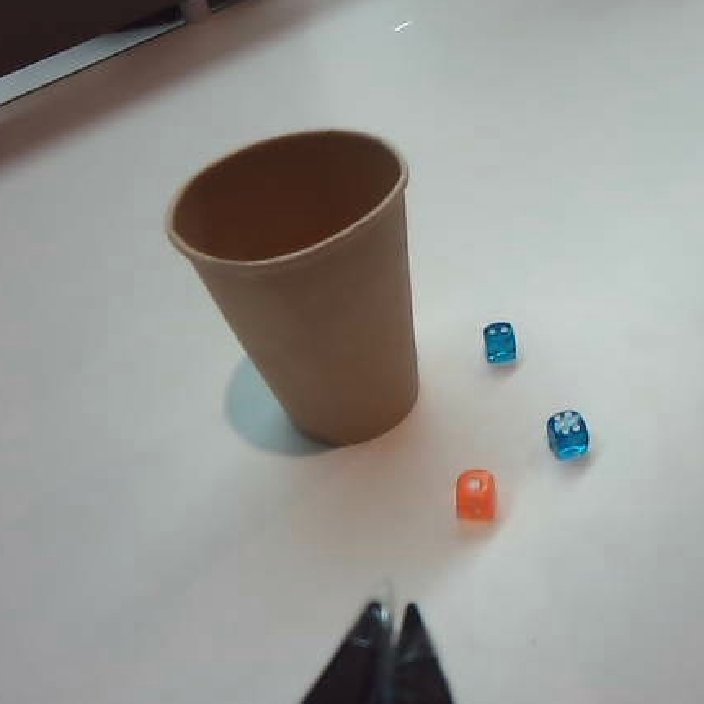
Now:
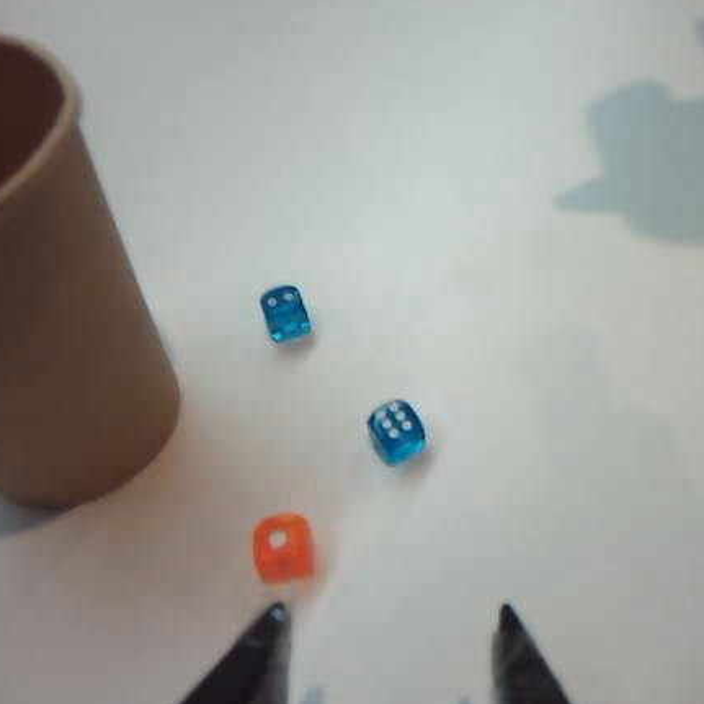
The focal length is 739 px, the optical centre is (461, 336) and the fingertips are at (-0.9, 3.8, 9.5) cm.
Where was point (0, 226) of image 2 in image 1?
[335, 252]
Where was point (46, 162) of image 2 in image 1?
[378, 214]
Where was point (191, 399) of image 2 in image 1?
[425, 390]
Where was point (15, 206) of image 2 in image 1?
[350, 241]
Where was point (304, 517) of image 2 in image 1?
[493, 477]
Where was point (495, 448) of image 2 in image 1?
[644, 461]
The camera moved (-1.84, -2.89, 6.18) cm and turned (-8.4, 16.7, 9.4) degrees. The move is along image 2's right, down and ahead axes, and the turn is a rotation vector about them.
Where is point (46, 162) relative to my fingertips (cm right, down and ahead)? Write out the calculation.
Same point in image 1: (378, 214)
Lens distortion: small
Corrected for the turn = (378, 214) rotated by (8.4, -16.7, -9.4) degrees = (107, 120)
Shift in x = 107 − 46 = 61 px
Pixels from centre = 107 − 461 = -354 px
Depth = (focal length × move right − pixels from centre × move ahead) ÷ shift = (739 × (-1.84) − (-354) × 6.18) ÷ 61 = (-1359.76 − (-2187.72)) ÷ 61 = 827.96 ÷ 61 = 13.6 cm
Right of the camera = (x − centre x) × depth ÷ focal length = (46 − 461) × 13.6 ÷ 739 = -7.6 cm
Down from the camera = (y − centre y) × depth ÷ focal length = (162 − 336) × 13.6 ÷ 739 = -3.2 cm
Offset = (right, down, depth) − fingertips = (-7.6, -3.2, 13.6) − (-0.9, 3.8, 9.5) = (-6.7, -7.0, 4.1) cm
Would the fingertips close on that exact spot? no
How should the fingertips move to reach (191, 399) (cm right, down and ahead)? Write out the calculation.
Same point in image 1: (425, 390)
Lens distortion: small
Corrected for the turn = (425, 390) rotated by (8.4, -16.7, -9.4) degrees = (201, 305)
Shift in y = 305 − 399 = -94 px
Pixels from centre = 305 − 336 = -31 px
Depth = (focal length × move down − pixels from centre × move ahead) ÷ shift = (739 × (-2.89) − (-31) × 6.18) ÷ (-94) = (-2135.71 − (-191.58)) ÷ (-94) = -1944.13 ÷ (-94) = 20.7 cm
Right of the camera = (x − centre x) × depth ÷ focal length = (191 − 461) × 20.7 ÷ 739 = -7.6 cm
Down from the camera = (y − centre y) × depth ÷ focal length = (399 − 336) × 20.7 ÷ 739 = 1.8 cm
Offset = (right, down, depth) − fingertips = (-7.6, 1.8, 20.7) − (-0.9, 3.8, 9.5) = (-6.7, -2.0, 11.2) cm
Would the fingertips close on that exact spot? no
